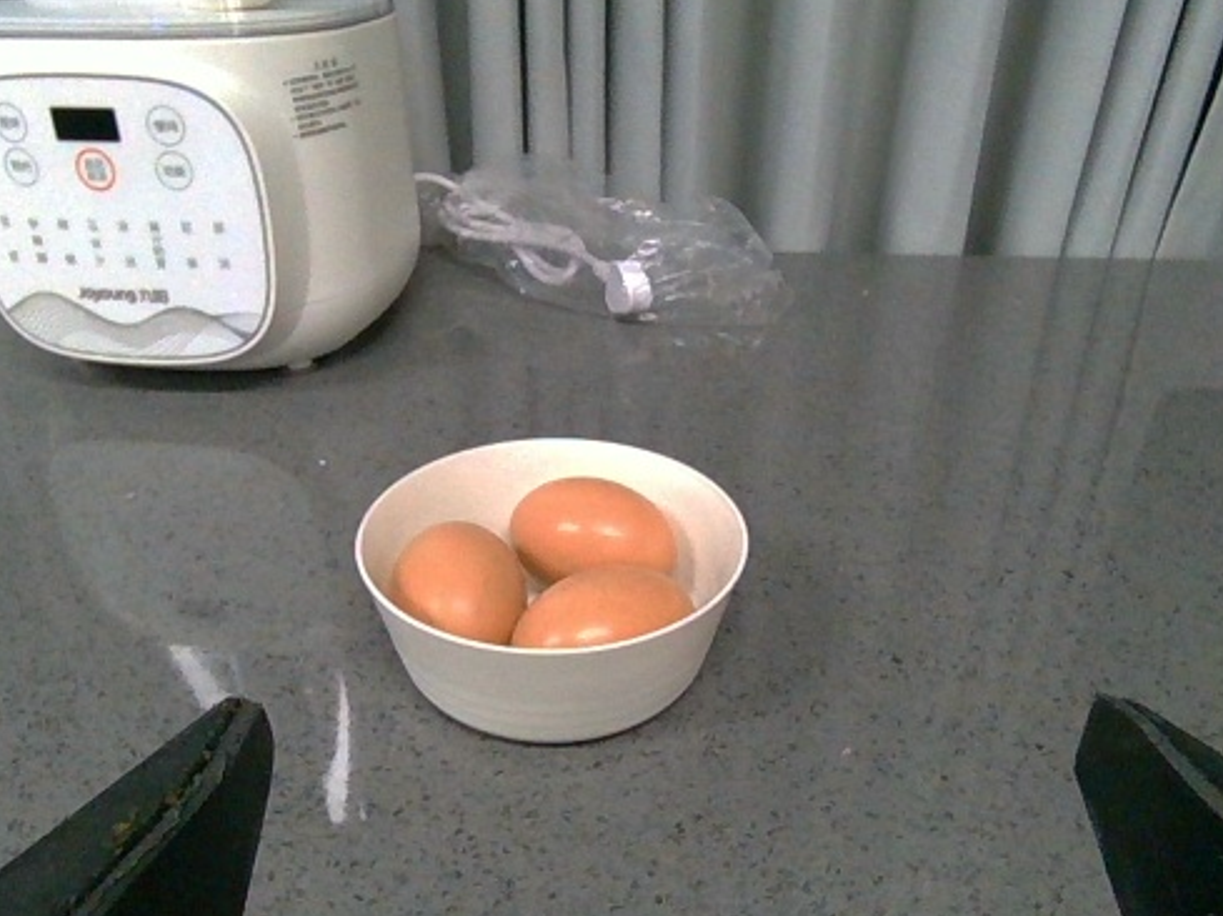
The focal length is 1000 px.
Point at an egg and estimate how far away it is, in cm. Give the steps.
Pixel: (458, 579)
Edge pixels: (401, 551), (524, 606)
Size in pixels = √((524 - 401)² + (606 - 551)²) = 135 px
Physical size ≈ 4.3 cm
Distance from the camera = focal length · physical size / size in pixels = 1000 · 4.3 / 135 = 31.9 cm
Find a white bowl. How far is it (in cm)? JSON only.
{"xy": [553, 697], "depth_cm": 26.9}
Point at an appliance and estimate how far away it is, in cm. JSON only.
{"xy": [181, 151], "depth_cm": 43.4}
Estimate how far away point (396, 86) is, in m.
0.53
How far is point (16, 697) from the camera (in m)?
0.31
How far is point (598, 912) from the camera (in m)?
0.24
